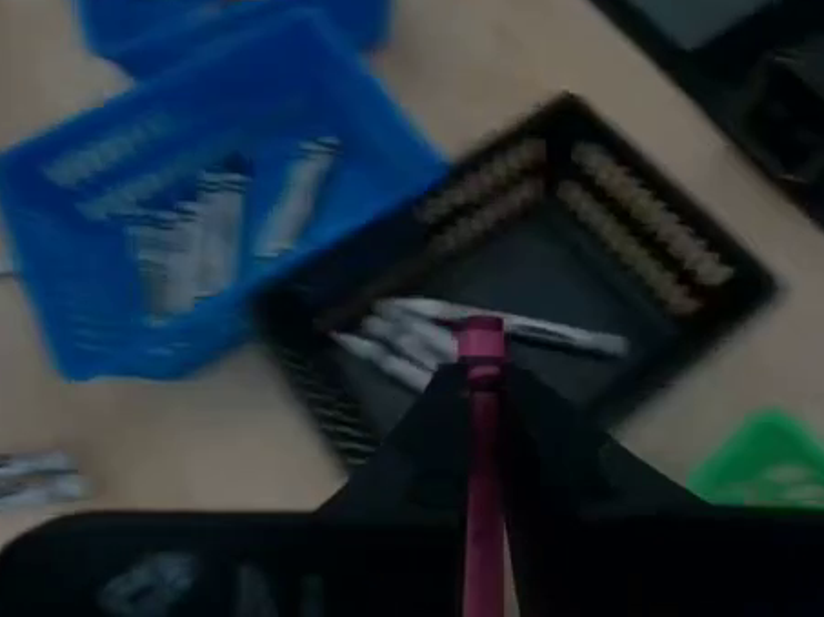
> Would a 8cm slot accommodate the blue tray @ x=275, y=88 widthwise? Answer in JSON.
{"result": false}
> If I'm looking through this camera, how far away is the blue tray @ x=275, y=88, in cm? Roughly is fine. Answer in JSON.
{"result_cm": 28}
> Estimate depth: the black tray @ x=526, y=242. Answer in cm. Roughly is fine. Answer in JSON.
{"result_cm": 27}
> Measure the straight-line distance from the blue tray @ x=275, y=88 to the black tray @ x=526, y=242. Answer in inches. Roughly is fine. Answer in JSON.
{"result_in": 5}
